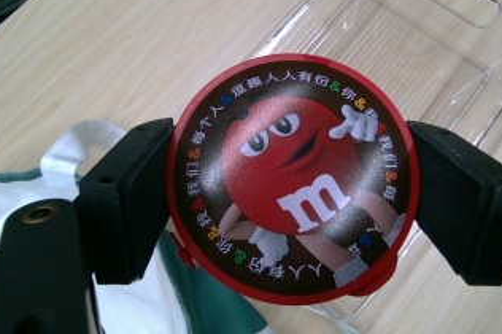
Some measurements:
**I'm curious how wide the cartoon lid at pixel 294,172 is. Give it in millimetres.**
60 mm

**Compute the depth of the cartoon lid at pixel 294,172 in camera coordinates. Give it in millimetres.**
81 mm

